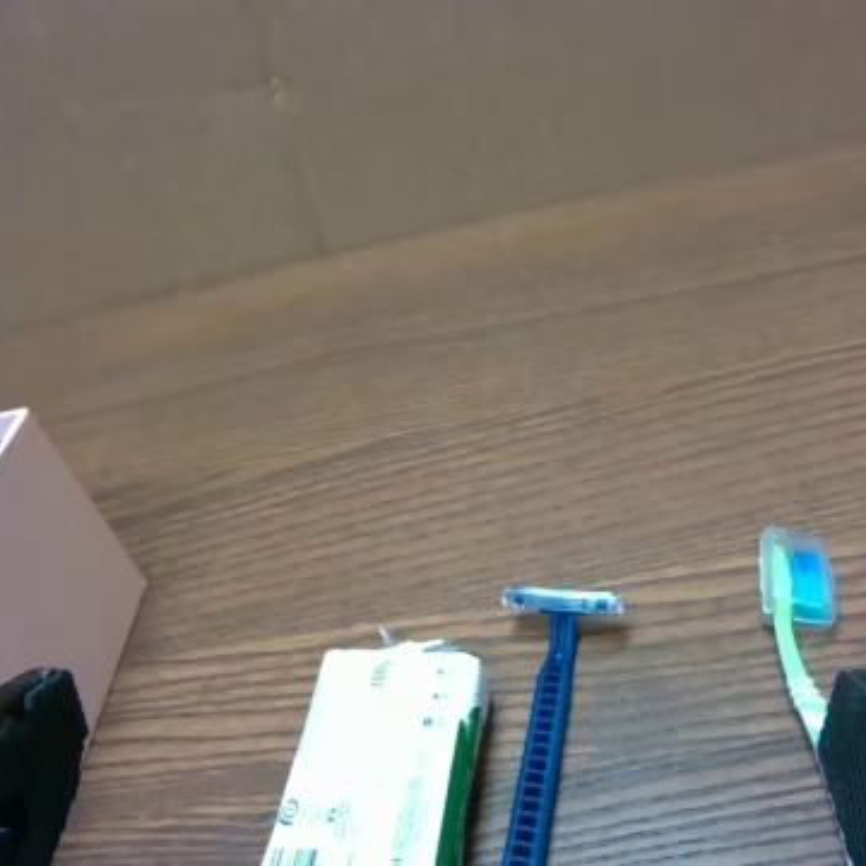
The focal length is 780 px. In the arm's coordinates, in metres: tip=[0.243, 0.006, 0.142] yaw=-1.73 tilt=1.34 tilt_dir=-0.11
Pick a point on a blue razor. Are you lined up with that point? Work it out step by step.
Blue razor: pixel (561, 604)
Spot straight below the gripper: below the image
Error right in the image: about 0.013 m
Error up in the image: about 0.132 m
Image right, in the arm's axes = (cos(yaw), sin(yaw)) = (cos(-1.73), sin(-1.73)) = (-0.159, -0.987)
Image up, in the arm's axes = (-sin(yaw), cos(yaw)) = (0.987, -0.159)
Move = error right * image right + error up * image up = 0.013 * (-0.159, -0.987) + 0.132 * (0.987, -0.159) = (0.128, -0.034) m
Target = tip + move = (0.243, 0.006) + (0.128, -0.034) = (0.371, -0.028) m
Length of the move = sqrt(0.128^2 + (-0.034)^2) = 0.132 m
Lined up (within 0.02 m)? 0.132 >= 0.02, so no
